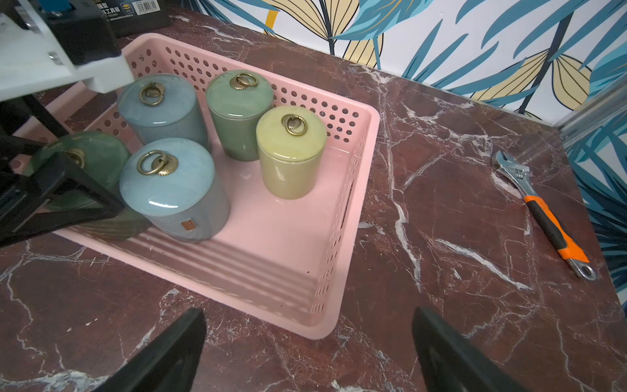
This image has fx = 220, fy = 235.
> Should the TCP slide left or right to align with the pink basket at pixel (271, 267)?
left
> In the gripper frame, what's the up/down move from the current aim to the yellow-green tea canister at pixel (290, 129) (cm)? A rough figure will do. Leave out the unit. Count up as positive.
4
> How far must the jaws travel forward to reach the level of the pink basket (cm)? A rough figure will do. Leave out the unit.
13
> The yellow-green tea canister at pixel (290, 129): left or right of the hand?
left
> Let me know the depth of the yellow-green tea canister at pixel (290, 129). (in cm) A rough figure will do. Leave out the unit.
23
